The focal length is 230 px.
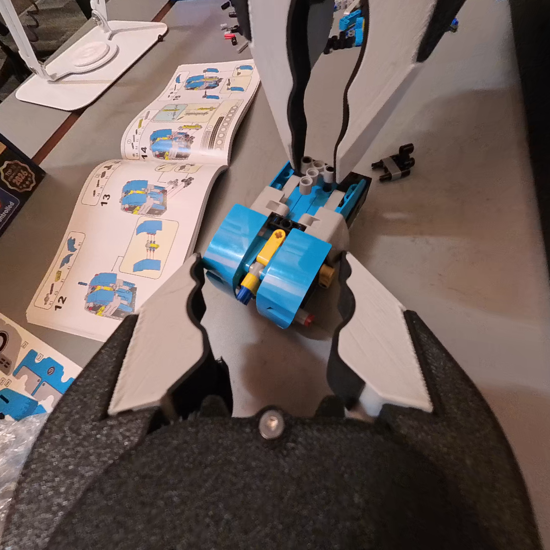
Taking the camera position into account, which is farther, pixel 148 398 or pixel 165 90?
pixel 165 90

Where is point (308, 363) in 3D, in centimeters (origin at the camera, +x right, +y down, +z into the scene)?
(2.2, 5.8, 15.1)

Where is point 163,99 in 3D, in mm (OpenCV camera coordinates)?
(-138, -219, 287)

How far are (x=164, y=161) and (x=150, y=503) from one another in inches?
10.82

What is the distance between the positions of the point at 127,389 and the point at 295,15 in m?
0.142

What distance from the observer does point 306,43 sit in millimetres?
103

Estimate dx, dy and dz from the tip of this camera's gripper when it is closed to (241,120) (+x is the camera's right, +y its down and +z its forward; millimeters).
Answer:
(-36, -151, 95)

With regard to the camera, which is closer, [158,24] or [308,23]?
[308,23]

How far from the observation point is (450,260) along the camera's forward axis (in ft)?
0.537

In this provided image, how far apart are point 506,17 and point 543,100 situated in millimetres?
167

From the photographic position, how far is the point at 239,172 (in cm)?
22.8

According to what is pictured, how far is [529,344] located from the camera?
137 mm

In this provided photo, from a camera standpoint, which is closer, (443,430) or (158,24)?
(443,430)

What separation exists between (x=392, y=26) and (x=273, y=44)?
0.047 meters

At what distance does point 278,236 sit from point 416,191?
13.4 cm

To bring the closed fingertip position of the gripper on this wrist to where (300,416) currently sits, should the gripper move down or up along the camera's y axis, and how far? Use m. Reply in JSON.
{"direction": "down", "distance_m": 0.100}

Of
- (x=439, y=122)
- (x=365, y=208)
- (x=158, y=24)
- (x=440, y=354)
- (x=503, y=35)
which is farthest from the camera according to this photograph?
(x=158, y=24)

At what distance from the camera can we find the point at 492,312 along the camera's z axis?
14.7cm

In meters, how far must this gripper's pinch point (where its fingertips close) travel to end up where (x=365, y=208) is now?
0.093

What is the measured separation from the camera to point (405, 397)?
0.061 meters

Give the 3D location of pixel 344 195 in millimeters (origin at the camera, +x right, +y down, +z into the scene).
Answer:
(45, -51, 149)

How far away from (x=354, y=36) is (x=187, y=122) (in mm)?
234

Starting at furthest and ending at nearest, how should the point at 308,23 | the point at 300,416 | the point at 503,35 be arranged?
the point at 503,35, the point at 300,416, the point at 308,23

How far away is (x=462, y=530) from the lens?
38 mm

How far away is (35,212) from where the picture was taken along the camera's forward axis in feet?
0.810

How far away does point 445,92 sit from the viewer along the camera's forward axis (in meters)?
0.229

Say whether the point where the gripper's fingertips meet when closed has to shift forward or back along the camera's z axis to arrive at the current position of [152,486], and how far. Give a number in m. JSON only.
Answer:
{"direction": "back", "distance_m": 0.110}
